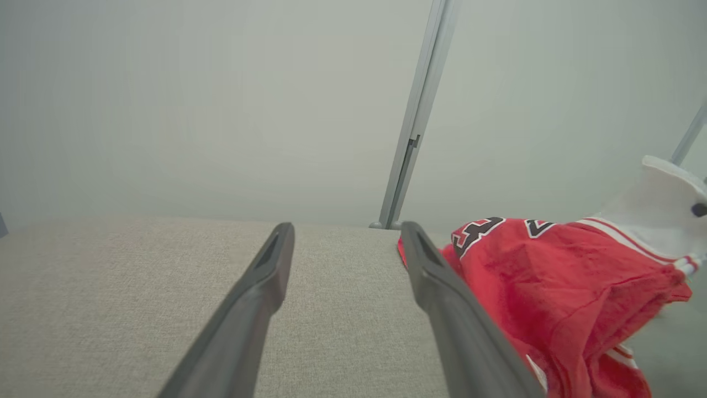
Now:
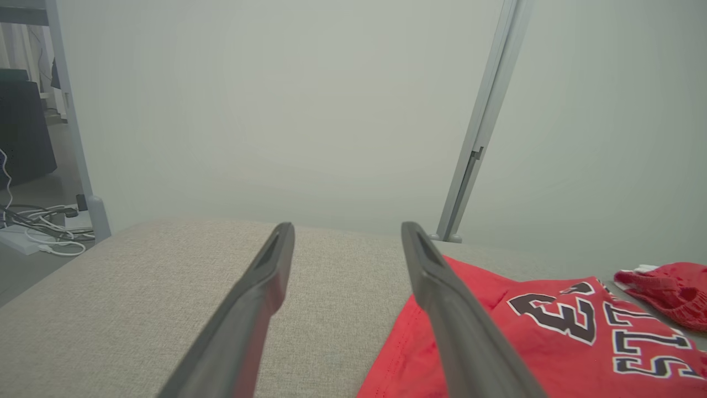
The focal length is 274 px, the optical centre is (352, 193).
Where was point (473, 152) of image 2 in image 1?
[410, 140]
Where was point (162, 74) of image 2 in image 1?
[64, 56]
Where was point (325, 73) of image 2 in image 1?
[255, 58]
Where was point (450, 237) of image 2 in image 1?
[392, 225]
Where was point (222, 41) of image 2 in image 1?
[134, 19]
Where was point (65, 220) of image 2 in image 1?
out of view
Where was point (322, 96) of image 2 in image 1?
[254, 83]
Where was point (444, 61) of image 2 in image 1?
[379, 50]
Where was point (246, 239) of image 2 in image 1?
[163, 240]
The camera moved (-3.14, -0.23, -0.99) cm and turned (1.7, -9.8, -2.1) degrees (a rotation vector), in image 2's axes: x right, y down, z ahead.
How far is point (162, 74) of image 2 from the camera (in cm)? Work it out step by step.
Same point in image 1: (64, 56)
Lens distortion: too large to triangulate
Depth ≈ 59.6 cm
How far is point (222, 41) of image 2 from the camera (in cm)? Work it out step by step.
Same point in image 1: (134, 19)
Lens distortion: too large to triangulate
Depth ≈ 57.8 cm
